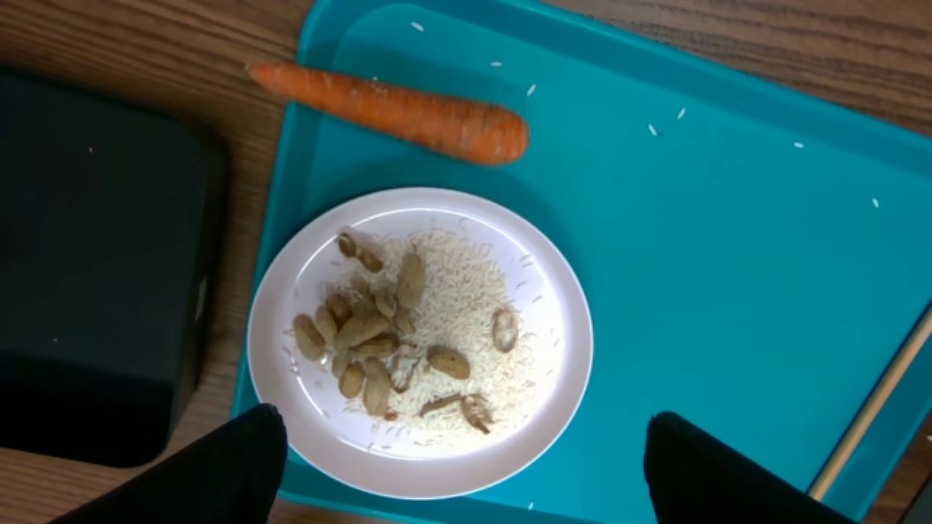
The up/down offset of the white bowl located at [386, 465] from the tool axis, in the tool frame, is 0.165 m down.
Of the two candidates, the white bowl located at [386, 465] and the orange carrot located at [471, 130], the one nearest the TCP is the orange carrot.
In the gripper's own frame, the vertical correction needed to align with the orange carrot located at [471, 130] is 0.031 m up.
